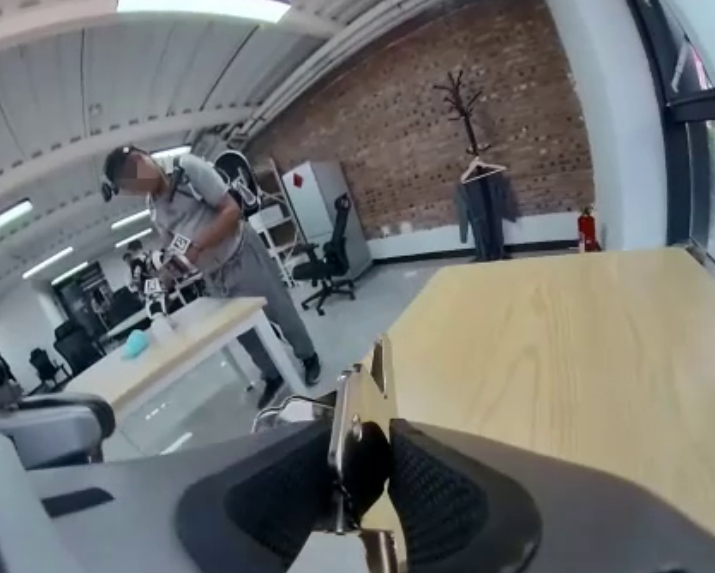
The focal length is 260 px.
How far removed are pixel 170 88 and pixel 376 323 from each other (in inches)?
130.96

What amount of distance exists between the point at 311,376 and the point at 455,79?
289.5cm

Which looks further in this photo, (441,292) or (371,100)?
(371,100)

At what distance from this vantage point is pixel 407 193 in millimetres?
2855

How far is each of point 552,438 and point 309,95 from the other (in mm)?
3903

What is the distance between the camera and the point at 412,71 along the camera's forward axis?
2179 mm

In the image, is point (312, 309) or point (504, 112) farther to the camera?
point (312, 309)

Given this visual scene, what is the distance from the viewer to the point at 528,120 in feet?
5.95

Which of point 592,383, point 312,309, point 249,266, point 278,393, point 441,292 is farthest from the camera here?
point 312,309

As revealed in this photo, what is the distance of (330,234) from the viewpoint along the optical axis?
10.082 ft

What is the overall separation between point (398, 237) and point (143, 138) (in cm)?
348.6

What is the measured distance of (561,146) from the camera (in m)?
1.74

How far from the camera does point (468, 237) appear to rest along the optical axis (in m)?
2.61

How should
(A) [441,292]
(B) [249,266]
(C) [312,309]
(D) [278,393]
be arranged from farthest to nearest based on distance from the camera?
(C) [312,309] → (D) [278,393] → (B) [249,266] → (A) [441,292]

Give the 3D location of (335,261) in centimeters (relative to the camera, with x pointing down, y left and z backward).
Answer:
(-25.9, 23.2, -268.0)

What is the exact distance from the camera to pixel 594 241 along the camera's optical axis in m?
1.52

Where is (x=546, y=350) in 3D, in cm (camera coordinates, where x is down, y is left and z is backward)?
(9.5, -28.0, -32.9)

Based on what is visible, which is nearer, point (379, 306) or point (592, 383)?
point (592, 383)

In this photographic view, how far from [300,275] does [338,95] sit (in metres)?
2.24

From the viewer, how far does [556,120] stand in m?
1.67

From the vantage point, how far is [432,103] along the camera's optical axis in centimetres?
223.9

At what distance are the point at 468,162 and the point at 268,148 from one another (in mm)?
3084

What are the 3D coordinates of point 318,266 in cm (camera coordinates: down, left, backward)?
(-20.3, 40.6, -263.9)
